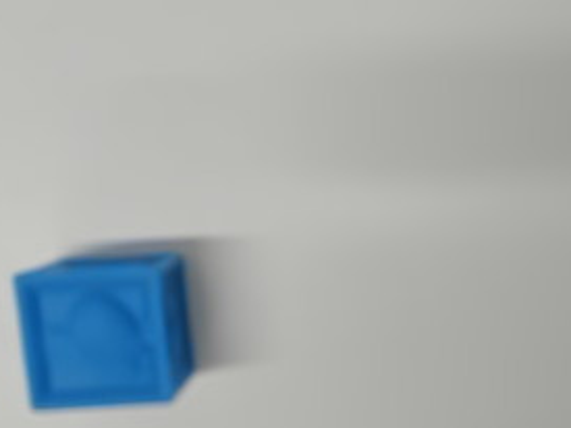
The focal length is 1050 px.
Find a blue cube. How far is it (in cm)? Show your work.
Position in the image: (106, 339)
Edge pixels: (24, 336), (188, 326)
Size in pixels = sqrt((188 - 24)**2 + (336 - 326)**2) = 164 px
True size ~ 6.3 cm
Depth = focal length * true size / size in pixels = 1050 * 6.3 / 164 = 40.3 cm
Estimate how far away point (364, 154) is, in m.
0.436
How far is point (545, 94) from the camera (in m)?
0.431
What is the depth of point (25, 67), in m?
0.429
